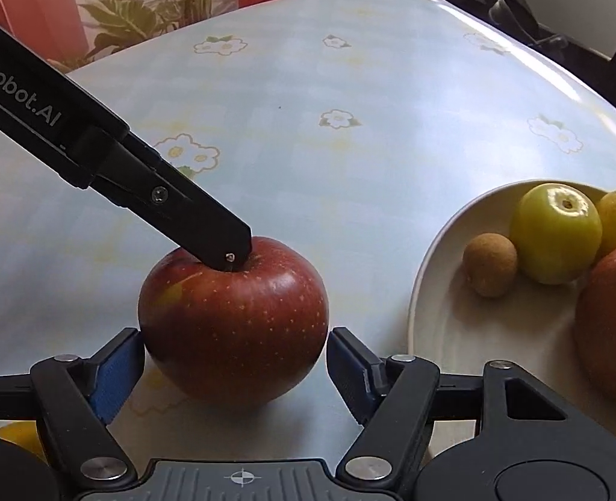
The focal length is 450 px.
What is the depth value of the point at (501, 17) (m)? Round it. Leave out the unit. 0.52
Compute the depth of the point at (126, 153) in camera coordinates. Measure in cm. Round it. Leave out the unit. 11
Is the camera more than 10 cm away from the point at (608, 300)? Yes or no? yes
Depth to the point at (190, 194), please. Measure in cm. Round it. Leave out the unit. 13
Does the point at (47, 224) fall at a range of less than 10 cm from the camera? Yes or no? no
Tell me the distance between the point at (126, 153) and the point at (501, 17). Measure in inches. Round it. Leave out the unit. 23
